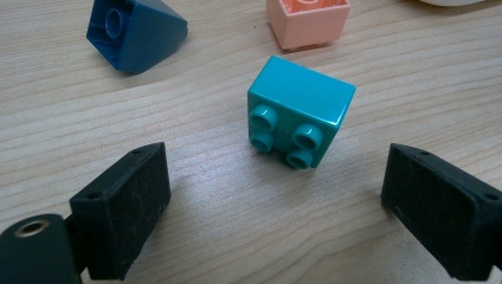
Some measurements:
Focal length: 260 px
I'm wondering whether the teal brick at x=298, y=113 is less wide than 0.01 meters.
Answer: nope
